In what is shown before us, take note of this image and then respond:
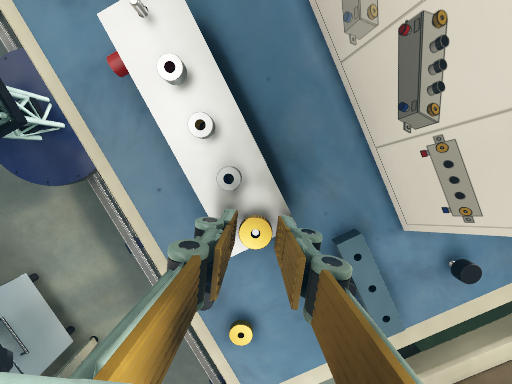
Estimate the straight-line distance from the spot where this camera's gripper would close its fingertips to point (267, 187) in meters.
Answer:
0.05

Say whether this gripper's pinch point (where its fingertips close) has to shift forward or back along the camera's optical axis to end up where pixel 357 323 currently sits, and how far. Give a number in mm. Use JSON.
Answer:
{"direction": "back", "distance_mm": 116}

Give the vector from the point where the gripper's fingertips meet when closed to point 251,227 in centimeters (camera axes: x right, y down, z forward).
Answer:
(-0.4, -0.7, 1.1)

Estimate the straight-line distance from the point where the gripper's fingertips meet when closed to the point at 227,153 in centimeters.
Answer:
8.1

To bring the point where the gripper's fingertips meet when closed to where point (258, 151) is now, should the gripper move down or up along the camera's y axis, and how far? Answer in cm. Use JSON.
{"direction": "up", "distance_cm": 7.6}

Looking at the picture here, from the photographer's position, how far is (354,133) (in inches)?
10.80

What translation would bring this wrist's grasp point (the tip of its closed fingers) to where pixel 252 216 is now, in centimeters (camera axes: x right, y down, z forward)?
(-0.4, -1.7, 1.3)

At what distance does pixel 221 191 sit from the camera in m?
0.22

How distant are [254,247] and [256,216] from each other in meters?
0.03

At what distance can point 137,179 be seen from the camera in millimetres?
283

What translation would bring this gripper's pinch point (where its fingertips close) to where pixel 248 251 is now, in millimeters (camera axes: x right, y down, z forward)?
(-10, 37, 100)

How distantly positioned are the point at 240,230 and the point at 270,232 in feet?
0.09

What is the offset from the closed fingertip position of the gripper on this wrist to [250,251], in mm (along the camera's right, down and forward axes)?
(-7, 37, 100)

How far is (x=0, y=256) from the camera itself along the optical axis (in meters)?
1.21

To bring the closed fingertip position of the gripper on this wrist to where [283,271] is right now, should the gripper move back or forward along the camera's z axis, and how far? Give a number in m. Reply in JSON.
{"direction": "back", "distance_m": 0.030}

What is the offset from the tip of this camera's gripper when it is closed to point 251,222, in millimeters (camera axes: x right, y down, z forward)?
(-4, -12, 10)

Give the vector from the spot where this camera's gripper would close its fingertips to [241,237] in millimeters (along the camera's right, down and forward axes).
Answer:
(-13, 2, 12)

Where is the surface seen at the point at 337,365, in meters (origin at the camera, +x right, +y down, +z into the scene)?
(0.031, 0.066, 0.089)

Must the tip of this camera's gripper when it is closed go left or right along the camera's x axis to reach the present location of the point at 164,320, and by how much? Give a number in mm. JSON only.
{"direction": "left", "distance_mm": 31}
